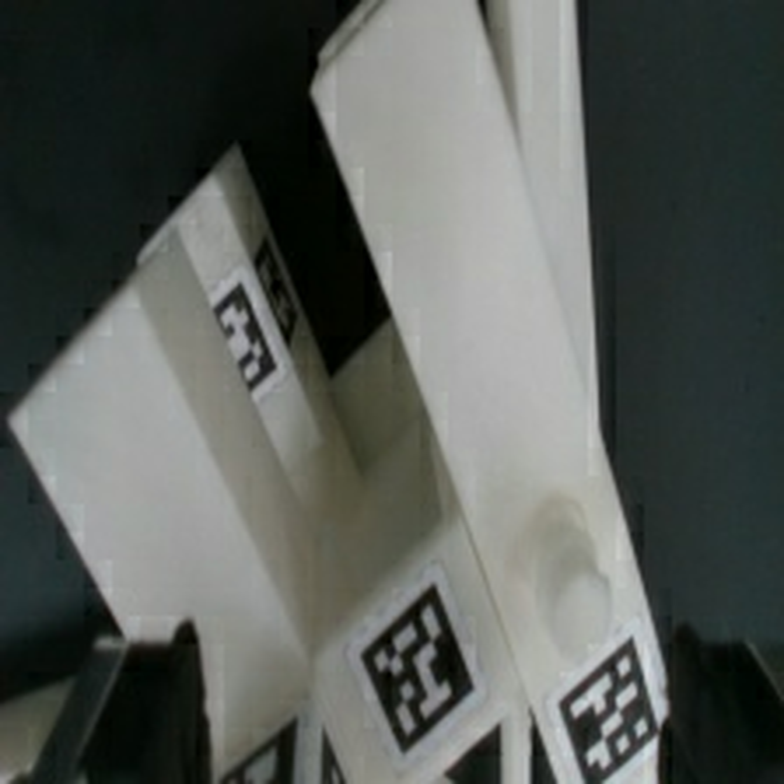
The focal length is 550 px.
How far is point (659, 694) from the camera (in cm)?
13.0
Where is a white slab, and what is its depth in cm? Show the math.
Location: (411, 110)
Endpoints: (429, 406), (577, 362)
Span in pixels = sqrt((577 - 429)^2 + (406 - 362)^2) = 154 px
Actual span: about 3.0 cm
Depth = focal length * actual span / span in pixels = 550 * 3.0 / 154 = 10.7 cm
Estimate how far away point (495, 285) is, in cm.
10.6
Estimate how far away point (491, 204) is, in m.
0.103
